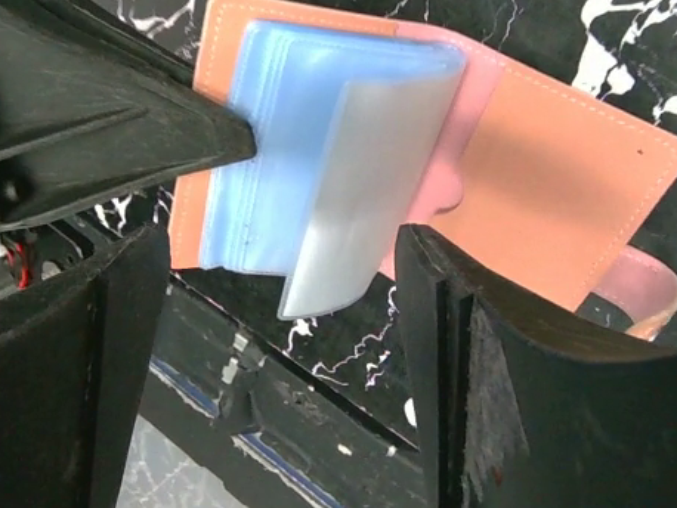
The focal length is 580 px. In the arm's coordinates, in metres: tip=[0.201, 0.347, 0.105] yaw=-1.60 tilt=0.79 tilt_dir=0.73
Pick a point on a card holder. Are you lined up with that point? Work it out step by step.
Card holder: pixel (293, 74)
Spot straight below the gripper: (381, 172)
Gap right in the picture ~ -0.018 m
Gap up in the picture ~ 0.034 m
Picture right, in the arm's axes = (cos(yaw), sin(yaw)) = (cos(-1.60), sin(-1.60)) = (-0.029, -1.000)
Picture up, in the arm's axes = (-sin(yaw), cos(yaw)) = (1.000, -0.029)
Move = gap right * picture right + gap up * picture up = -0.018 * (-0.029, -1.000) + 0.034 * (1.000, -0.029) = (0.035, 0.017) m
Goal = tip + move = (0.201, 0.347) + (0.035, 0.017) = (0.236, 0.364) m
Distance to move = sqrt(0.035**2 + 0.017**2) = 0.039 m
Lined up (within 0.02 m)? 0.039 >= 0.02, so no
